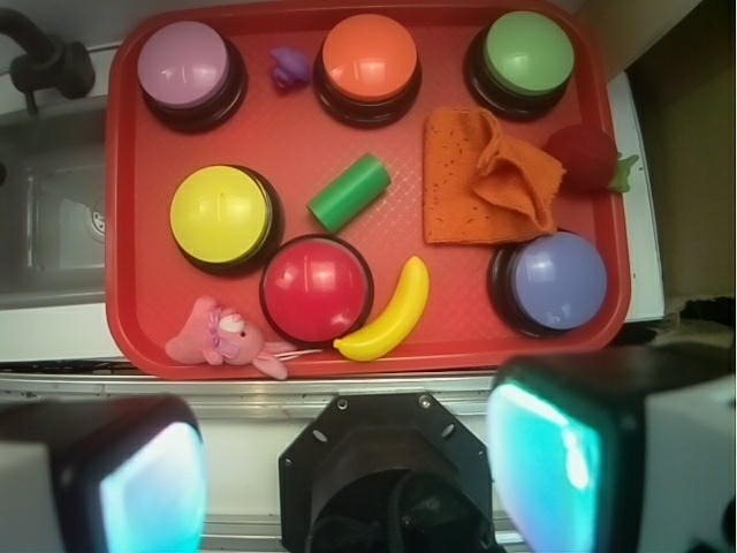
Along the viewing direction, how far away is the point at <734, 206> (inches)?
10.1 in

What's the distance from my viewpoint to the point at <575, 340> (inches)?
11.3 in

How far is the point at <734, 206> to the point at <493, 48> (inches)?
8.7 in

